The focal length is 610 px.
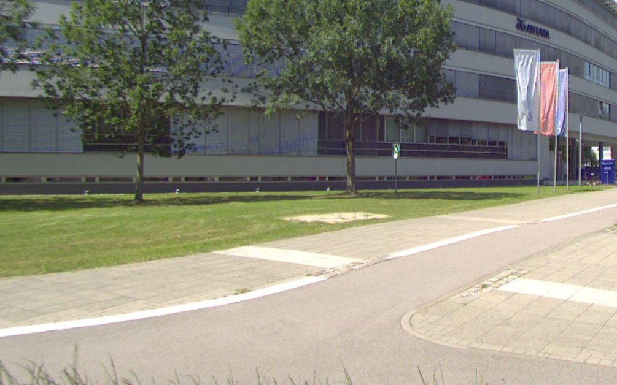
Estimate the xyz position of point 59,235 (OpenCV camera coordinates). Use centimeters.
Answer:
(-461, 77, 1241)

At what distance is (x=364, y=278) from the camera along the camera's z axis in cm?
804

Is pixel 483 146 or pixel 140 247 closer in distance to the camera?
pixel 140 247

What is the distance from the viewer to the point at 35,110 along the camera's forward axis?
1303 inches

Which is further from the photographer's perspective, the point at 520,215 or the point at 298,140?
the point at 298,140

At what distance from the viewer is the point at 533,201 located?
2292 cm

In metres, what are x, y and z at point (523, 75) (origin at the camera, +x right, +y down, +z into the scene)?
(10.82, -5.70, 29.47)

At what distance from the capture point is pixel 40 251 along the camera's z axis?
10.4 meters

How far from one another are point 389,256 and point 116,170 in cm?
2680

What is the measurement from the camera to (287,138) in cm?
3648

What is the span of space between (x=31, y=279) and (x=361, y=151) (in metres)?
31.2

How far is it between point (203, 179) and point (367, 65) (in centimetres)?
1418

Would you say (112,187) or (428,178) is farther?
(428,178)

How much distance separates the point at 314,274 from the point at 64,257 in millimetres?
3966

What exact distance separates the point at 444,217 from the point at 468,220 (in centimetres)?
105

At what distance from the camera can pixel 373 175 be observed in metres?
38.6

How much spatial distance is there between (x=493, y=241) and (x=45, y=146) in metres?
27.7

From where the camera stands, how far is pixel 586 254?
383 inches

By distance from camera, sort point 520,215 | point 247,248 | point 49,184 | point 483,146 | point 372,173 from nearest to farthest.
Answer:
point 247,248 → point 520,215 → point 49,184 → point 372,173 → point 483,146

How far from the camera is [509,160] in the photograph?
45.3 m

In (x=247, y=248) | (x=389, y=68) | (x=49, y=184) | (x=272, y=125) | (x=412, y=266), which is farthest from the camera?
(x=272, y=125)

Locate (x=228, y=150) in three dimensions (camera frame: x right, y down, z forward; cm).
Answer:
(-436, -230, 3543)

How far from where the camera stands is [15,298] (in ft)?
24.0
